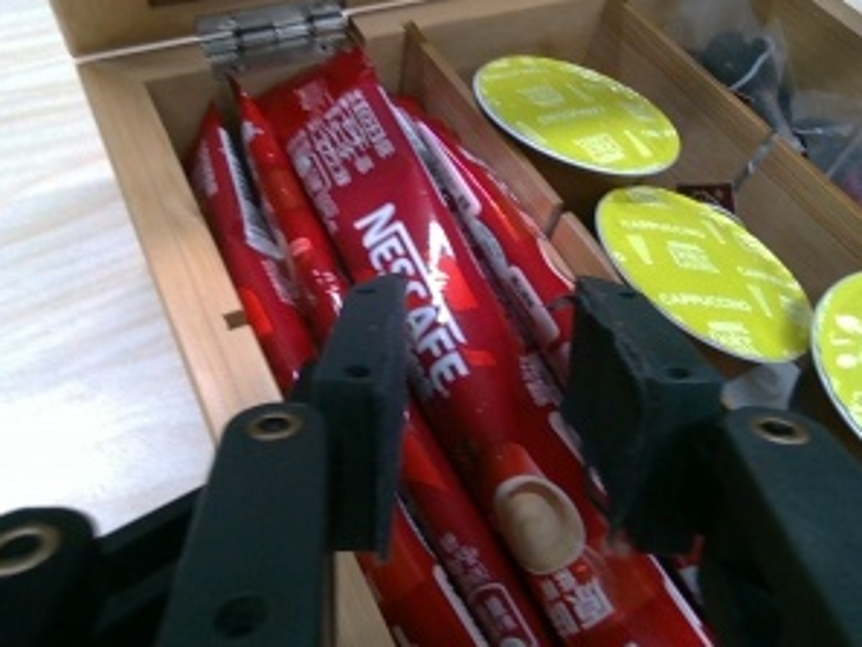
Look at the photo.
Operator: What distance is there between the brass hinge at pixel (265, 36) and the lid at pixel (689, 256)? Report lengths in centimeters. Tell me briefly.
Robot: 11.1 cm
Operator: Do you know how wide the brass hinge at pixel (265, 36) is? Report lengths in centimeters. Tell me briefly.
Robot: Around 1.2 cm, I'd say.
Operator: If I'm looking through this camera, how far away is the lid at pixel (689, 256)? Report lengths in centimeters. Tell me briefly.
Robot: Maybe 13.4 cm.
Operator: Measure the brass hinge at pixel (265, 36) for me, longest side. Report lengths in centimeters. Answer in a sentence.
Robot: It measures roughly 3.6 cm.
